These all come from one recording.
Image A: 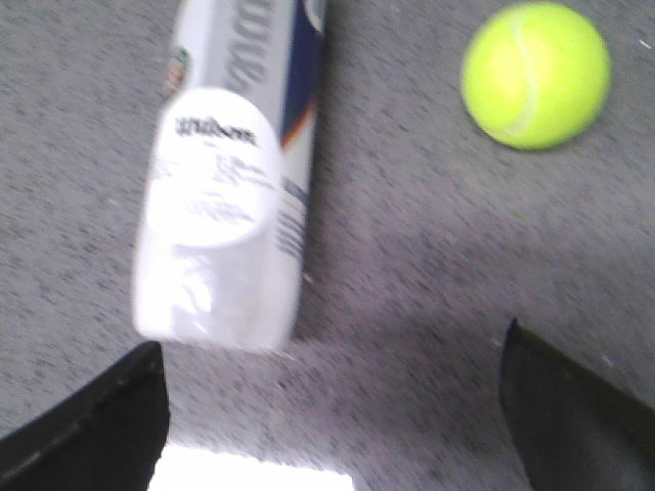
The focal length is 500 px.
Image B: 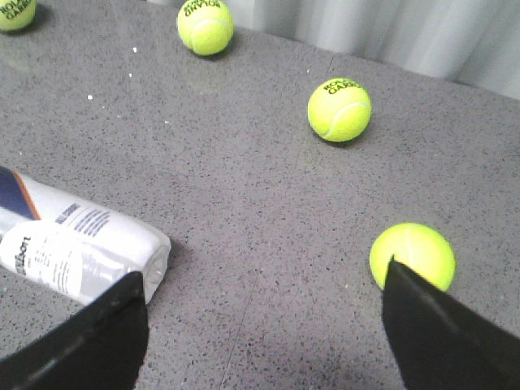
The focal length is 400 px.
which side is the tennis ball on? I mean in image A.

right

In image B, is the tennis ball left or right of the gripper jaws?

right

